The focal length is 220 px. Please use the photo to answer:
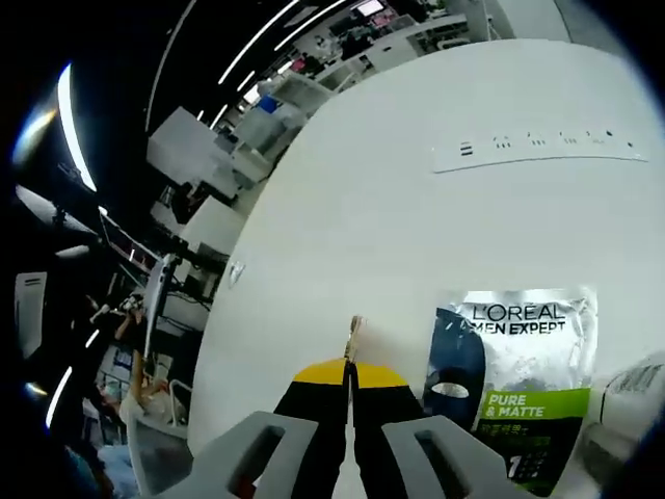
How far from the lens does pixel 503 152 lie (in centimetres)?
16.0

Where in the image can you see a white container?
(636, 390)

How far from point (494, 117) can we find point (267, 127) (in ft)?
8.032

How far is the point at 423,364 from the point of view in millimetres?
133

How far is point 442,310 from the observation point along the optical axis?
137mm

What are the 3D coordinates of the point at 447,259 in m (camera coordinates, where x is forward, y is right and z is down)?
(0.158, 0.078, -0.001)

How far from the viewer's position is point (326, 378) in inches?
3.36

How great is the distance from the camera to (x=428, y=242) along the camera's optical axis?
17.5cm

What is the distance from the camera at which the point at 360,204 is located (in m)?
0.255

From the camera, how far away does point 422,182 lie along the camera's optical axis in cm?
21.0

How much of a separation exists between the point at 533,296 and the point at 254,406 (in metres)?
0.297

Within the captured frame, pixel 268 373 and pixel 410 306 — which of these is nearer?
pixel 410 306

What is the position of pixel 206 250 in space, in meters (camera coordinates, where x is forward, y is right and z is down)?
(1.544, -1.153, -0.085)

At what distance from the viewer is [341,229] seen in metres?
0.253

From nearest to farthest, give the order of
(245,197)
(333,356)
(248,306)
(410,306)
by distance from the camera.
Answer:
(410,306) → (333,356) → (248,306) → (245,197)

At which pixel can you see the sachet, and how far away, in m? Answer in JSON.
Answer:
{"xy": [516, 379], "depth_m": 0.085}

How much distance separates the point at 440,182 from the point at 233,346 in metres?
0.353

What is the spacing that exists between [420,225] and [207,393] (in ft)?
1.411

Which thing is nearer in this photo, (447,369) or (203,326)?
(447,369)
